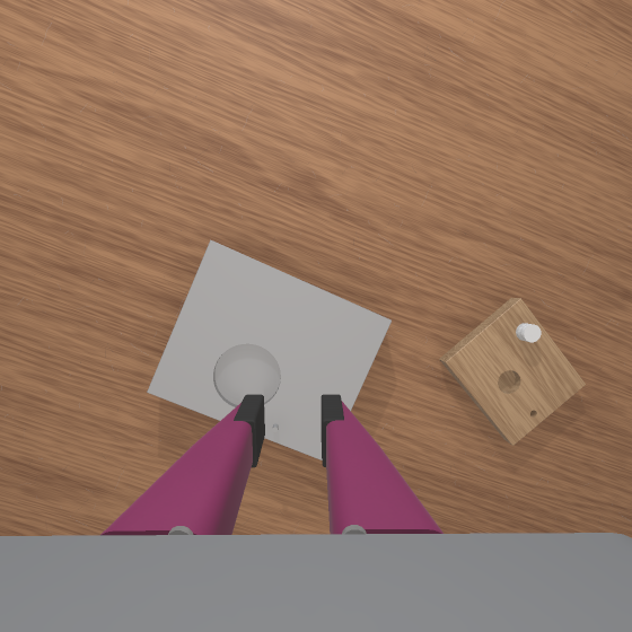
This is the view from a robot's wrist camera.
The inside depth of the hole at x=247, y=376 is 0.6 cm.
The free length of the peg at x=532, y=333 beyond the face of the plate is 1.1 cm.
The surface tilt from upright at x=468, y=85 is 90°.
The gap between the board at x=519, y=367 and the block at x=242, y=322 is 6.5 cm.
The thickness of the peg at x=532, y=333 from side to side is 1.6 cm.
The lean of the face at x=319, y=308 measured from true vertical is 90°.
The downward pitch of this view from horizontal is 83°.
